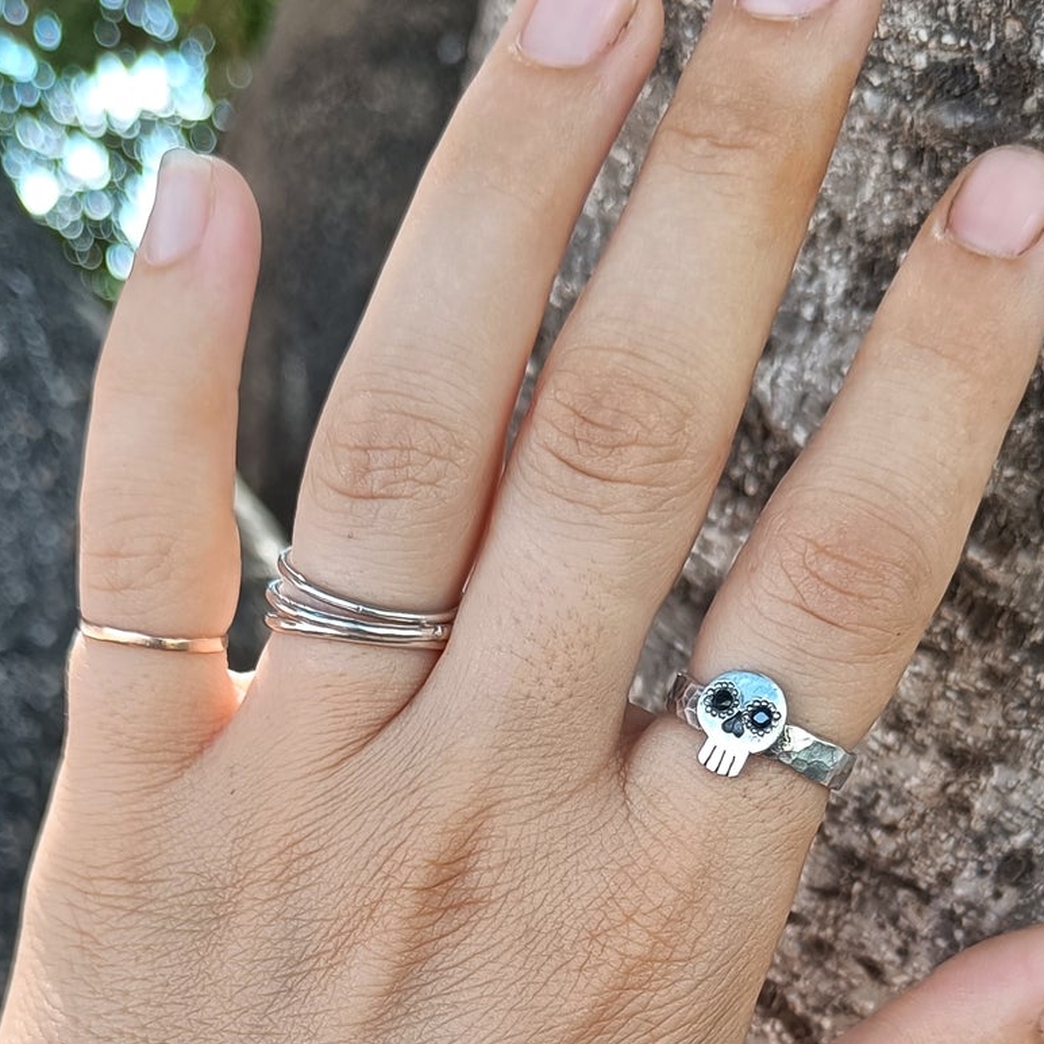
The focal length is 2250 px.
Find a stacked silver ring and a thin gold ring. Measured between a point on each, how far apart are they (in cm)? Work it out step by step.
Stacked silver ring: at (347, 615), depth ≈ 22.3 cm
Thin gold ring: at (147, 639), depth ≈ 23.1 cm
Gap across the image ≈ 2.1 cm
Depth gap = 23.1 - 22.3 = 0.8 cm
Total distance = √(gap across the image² + depth gap²) = √(2.1² + 0.8²) = 2.2 cm
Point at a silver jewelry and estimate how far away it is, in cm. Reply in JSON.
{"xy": [752, 728], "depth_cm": 21.2}
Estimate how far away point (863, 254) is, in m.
0.222
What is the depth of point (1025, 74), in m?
0.207
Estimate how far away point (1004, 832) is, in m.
0.226
